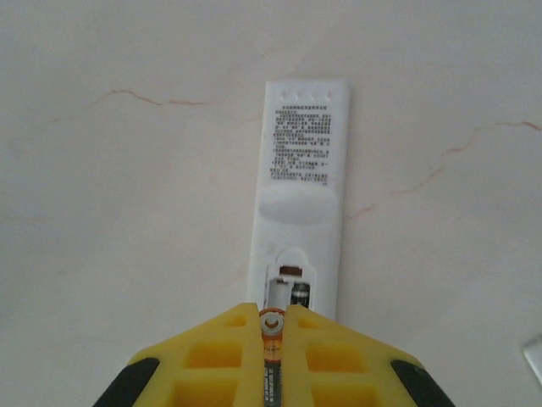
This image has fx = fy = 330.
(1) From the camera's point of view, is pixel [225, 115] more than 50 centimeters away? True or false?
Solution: False.
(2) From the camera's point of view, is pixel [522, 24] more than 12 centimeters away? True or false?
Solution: True.
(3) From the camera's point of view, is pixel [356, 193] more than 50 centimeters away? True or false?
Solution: False.
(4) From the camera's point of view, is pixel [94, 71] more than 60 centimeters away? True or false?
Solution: False.
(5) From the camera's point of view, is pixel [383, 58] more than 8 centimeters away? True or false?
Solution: True.
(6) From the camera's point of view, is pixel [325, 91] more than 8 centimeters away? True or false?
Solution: True.
